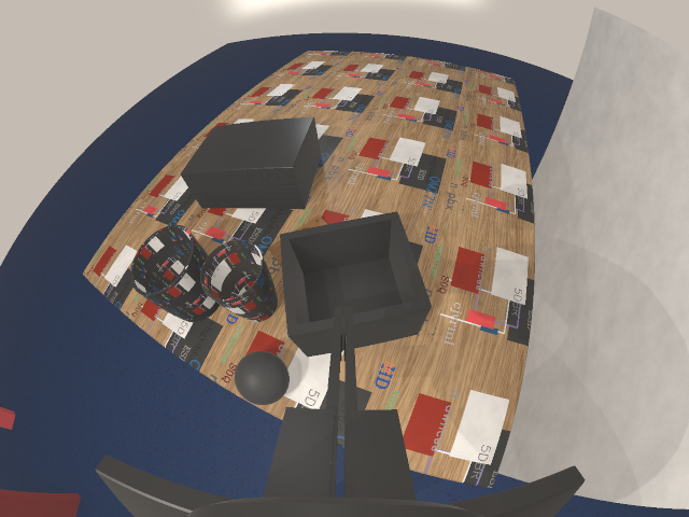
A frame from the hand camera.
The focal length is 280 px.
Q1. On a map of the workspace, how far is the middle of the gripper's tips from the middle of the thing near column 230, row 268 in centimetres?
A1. 14.4 cm

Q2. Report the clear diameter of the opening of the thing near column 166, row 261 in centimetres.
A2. 8.7 cm

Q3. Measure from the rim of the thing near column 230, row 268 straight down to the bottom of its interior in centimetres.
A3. 8.3 cm

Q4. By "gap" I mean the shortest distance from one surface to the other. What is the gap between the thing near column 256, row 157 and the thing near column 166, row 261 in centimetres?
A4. 10.6 cm

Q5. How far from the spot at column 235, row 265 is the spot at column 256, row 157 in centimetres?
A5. 15.8 cm

